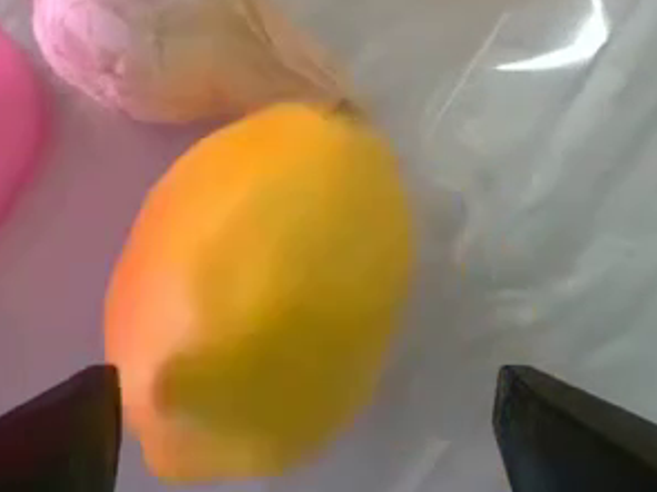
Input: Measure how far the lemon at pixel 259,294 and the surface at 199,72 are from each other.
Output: 1.7in
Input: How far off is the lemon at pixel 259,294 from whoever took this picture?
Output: 4.4in
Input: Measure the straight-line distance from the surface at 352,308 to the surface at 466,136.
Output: 1.9in
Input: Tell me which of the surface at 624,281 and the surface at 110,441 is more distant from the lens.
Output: the surface at 624,281
